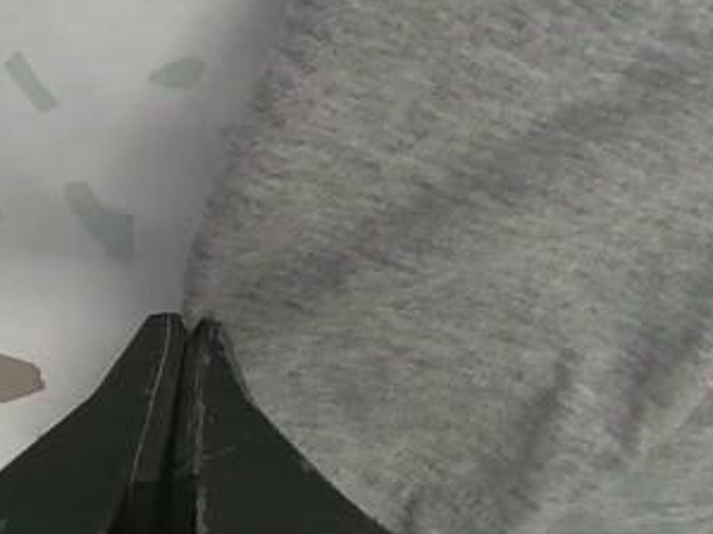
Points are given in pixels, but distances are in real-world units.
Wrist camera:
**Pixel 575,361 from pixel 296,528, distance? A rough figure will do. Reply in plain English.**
roughly 12 centimetres

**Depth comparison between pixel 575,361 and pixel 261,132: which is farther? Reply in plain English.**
Pixel 575,361 is farther.

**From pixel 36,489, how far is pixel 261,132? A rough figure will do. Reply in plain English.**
That's roughly 8 centimetres.

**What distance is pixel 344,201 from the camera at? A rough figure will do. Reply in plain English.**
16 centimetres.

